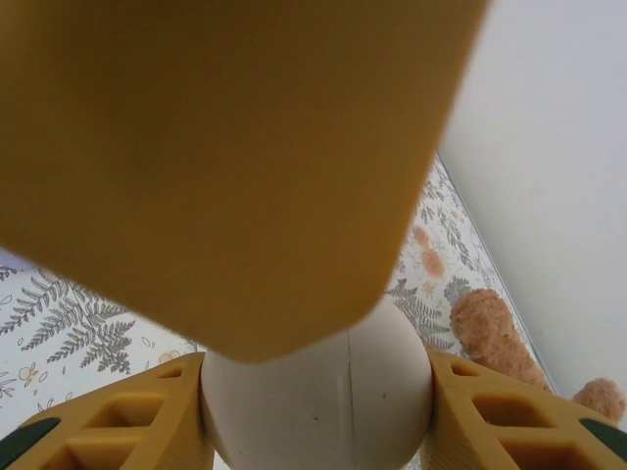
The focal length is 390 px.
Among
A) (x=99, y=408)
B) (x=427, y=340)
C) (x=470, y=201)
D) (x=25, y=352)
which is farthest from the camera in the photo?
(x=470, y=201)

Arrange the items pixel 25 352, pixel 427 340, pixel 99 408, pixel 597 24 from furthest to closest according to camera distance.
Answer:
pixel 597 24 → pixel 427 340 → pixel 25 352 → pixel 99 408

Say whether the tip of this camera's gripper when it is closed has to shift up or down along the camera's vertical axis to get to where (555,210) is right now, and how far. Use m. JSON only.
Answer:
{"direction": "up", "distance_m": 0.070}

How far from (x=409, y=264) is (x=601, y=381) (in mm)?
230

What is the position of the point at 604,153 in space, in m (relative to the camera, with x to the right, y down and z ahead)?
(0.390, -0.109, 0.513)

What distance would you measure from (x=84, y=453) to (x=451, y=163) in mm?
721

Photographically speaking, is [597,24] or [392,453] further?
[597,24]

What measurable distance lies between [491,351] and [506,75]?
1.480 ft

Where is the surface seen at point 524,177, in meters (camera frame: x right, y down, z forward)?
(0.329, -0.089, 0.601)

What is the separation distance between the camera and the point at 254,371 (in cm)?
7.4

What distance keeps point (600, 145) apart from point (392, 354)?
59.4 centimetres

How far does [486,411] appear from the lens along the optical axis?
0.237ft

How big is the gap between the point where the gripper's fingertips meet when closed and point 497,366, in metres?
0.359

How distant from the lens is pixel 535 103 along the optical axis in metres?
0.578

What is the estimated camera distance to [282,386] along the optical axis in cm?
7.3

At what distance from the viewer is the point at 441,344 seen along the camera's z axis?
46.7cm

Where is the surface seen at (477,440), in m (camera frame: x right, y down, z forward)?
(0.025, 0.032, 0.059)

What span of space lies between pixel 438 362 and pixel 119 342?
282 mm

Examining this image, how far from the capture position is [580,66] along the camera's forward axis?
0.527 meters

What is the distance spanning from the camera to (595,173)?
524 mm

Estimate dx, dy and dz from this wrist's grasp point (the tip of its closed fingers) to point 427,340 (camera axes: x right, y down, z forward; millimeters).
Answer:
(134, 93, 366)

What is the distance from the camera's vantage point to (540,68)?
567 millimetres

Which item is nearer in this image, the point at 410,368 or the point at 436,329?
the point at 410,368

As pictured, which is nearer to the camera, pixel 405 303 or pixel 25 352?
pixel 25 352

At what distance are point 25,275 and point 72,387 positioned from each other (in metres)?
0.090

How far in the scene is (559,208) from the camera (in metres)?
0.564

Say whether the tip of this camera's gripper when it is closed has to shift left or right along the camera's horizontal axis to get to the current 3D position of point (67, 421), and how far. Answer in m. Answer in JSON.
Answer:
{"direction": "left", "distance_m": 0.041}
